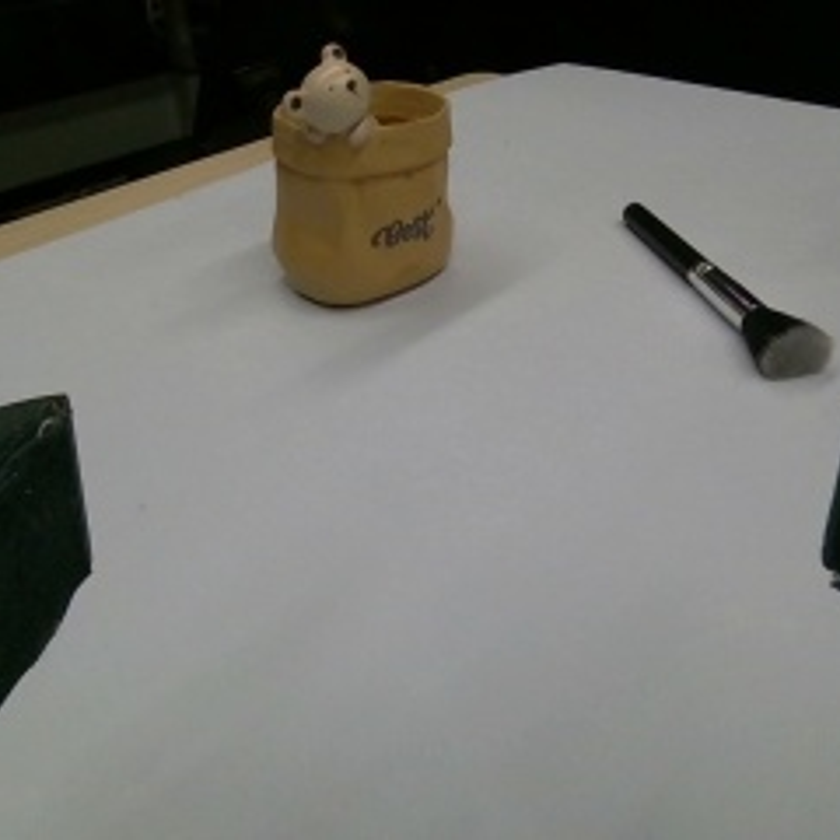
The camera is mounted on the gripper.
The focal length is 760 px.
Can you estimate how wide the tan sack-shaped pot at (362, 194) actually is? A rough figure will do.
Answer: roughly 3 inches
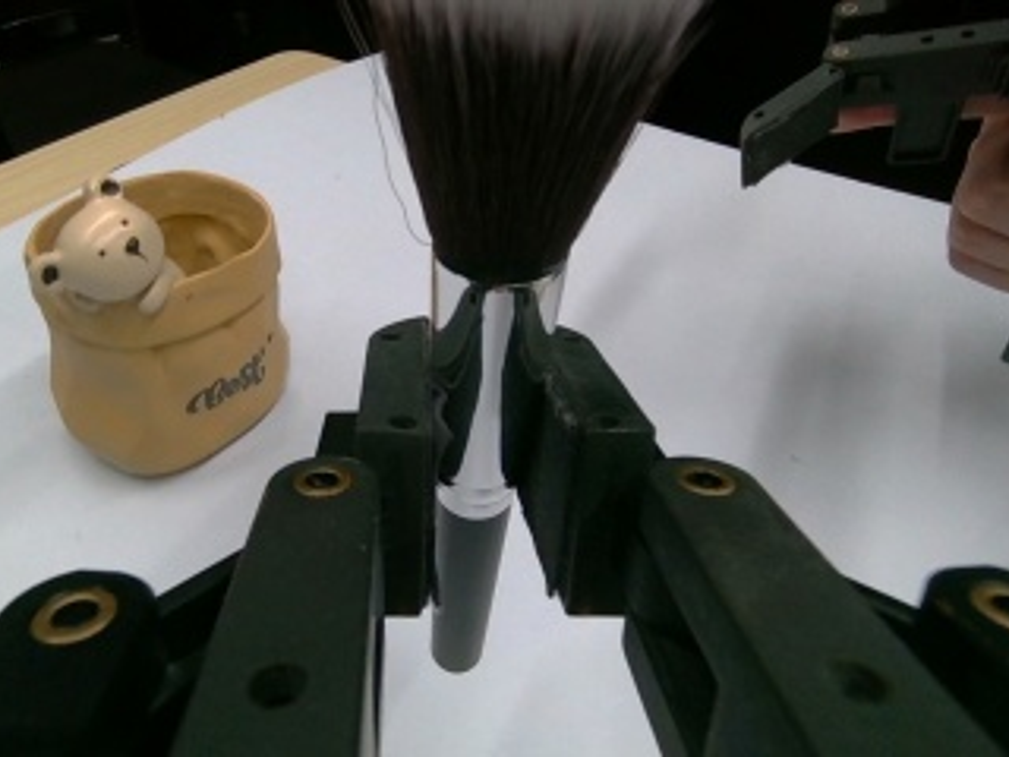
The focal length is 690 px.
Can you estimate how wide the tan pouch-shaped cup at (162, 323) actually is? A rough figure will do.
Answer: roughly 3 inches
